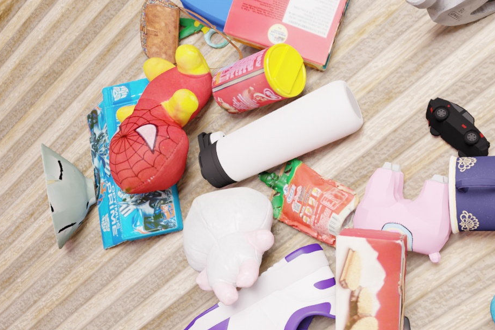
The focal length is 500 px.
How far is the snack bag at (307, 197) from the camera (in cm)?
65.5
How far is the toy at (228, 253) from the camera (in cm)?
62.8
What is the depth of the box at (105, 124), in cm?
77.4
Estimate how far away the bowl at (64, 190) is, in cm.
80.2
